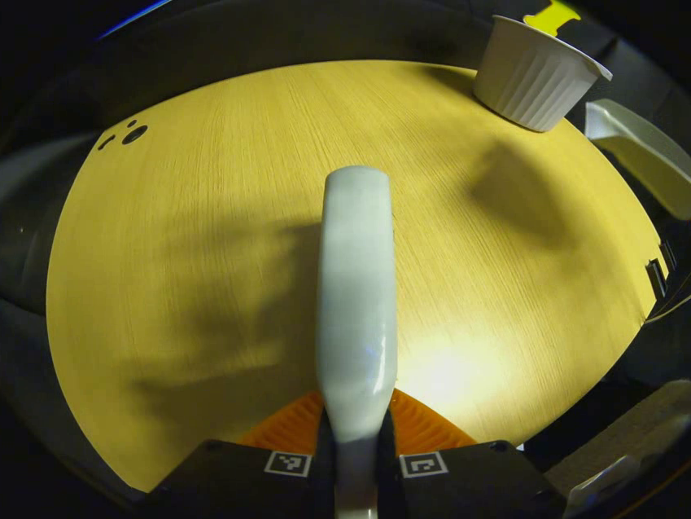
So how much further back is the spot at (x=159, y=256) than the spot at (x=181, y=393), then, in millimetres? Format: JSON
Answer: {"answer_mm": 32}
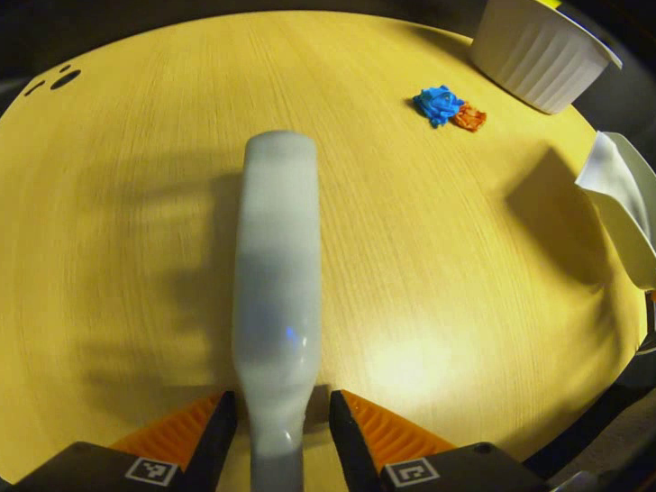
So how much further back is the spot at (x=375, y=79) than the spot at (x=76, y=437), then, in millimetres? Format: JSON
Answer: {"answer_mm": 117}
